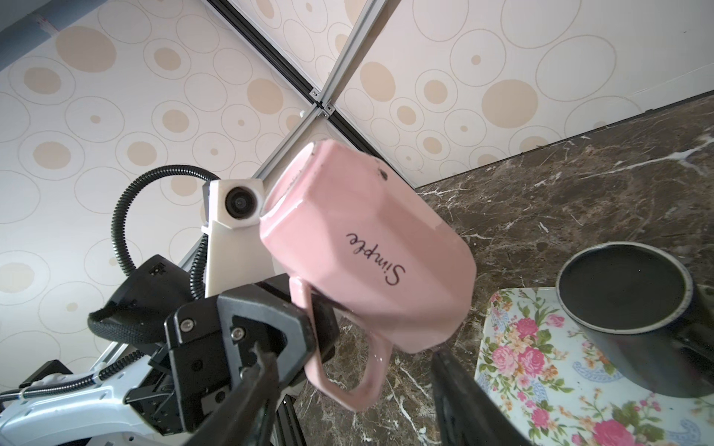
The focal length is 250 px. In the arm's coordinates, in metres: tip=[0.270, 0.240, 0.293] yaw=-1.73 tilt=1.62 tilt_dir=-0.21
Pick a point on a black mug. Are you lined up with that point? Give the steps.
Black mug: pixel (626, 312)
Going straight down, the gripper lands: below the picture
Error right in the picture ≈ 0.103 m
Error up in the picture ≈ 0.077 m
Picture right, in the arm's axes = (cos(yaw), sin(yaw)) = (cos(-1.73), sin(-1.73)) = (-0.159, -0.987)
Picture up, in the arm's axes = (-sin(yaw), cos(yaw)) = (0.987, -0.159)
Move = error right · picture right + error up · picture up = 0.103 · (-0.159, -0.987) + 0.077 · (0.987, -0.159) = (0.060, -0.114) m
New position = tip + move = (0.270, 0.240) + (0.060, -0.114) = (0.330, 0.126) m
Distance to move = √(0.060² + (-0.114)²) = 0.129 m
Lined up (within 0.02 m)? 0.129 ≥ 0.02, so no
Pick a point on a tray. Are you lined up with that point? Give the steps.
Tray: pixel (541, 367)
Going straight down, the gripper lands: below the picture
Error right in the picture ≈ 0.020 m
Error up in the picture ≈ 0.134 m
Picture right, in the arm's axes = (cos(yaw), sin(yaw)) = (cos(-1.73), sin(-1.73)) = (-0.159, -0.987)
Picture up, in the arm's axes = (-sin(yaw), cos(yaw)) = (0.987, -0.159)
Move = error right · picture right + error up · picture up = 0.020 · (-0.159, -0.987) + 0.134 · (0.987, -0.159) = (0.129, -0.041) m
New position = tip + move = (0.270, 0.240) + (0.129, -0.041) = (0.399, 0.199) m
Distance to move = √(0.129² + (-0.041)²) = 0.135 m
Lined up (within 0.02 m)? 0.135 ≥ 0.02, so no
